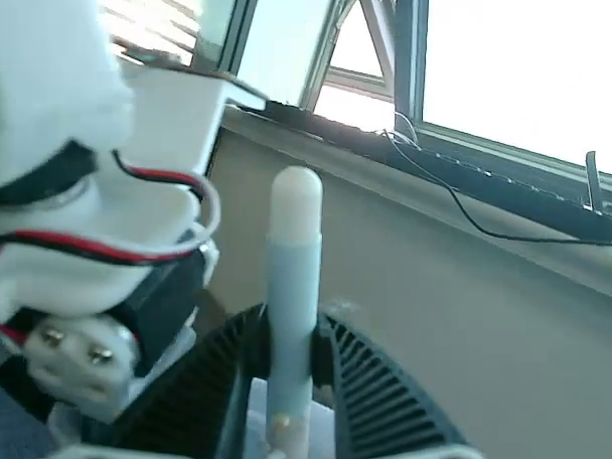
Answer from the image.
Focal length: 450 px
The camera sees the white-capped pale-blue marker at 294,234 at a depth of 111 mm.
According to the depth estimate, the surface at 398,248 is 451 mm from the camera.
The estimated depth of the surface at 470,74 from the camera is 712 mm.
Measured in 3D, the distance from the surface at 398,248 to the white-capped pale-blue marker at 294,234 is 353 mm.
